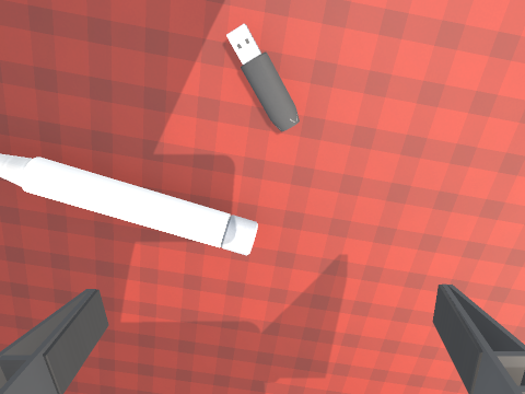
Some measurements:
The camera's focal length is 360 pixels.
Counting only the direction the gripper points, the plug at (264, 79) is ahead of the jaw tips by 5 centimeters.
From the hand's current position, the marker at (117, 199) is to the left.
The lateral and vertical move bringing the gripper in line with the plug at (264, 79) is 0 centimeters left and 6 centimeters up.
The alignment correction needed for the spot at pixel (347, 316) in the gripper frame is 4 centimeters right and 6 centimeters down.
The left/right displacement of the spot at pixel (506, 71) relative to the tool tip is 9 centimeters right.
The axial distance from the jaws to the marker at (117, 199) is 5 centimeters.
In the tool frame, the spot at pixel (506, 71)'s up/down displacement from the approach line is 7 centimeters up.
